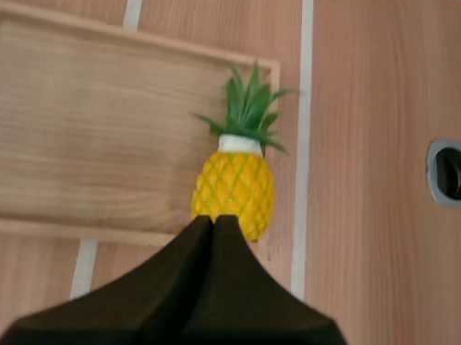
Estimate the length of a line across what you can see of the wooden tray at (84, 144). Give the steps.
Real size ≈ 15.9 cm
Opposite edges: (58, 236), (106, 25)
Size in the image = √((106 - 58)² + (236 - 25)²) = 216 px
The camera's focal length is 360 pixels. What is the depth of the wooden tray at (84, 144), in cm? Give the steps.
Distance from the camera = focal length × real size / size in the image = 360 × 15.9 / 216 = 26.5 cm
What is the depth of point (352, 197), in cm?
33.0
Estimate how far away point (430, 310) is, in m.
0.328
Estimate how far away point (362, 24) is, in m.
0.382
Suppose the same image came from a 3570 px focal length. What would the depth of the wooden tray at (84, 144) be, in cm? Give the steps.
Distance from the camera = focal length × real size / size in the image = 3570 × 15.9 / 216 = 262.8 cm
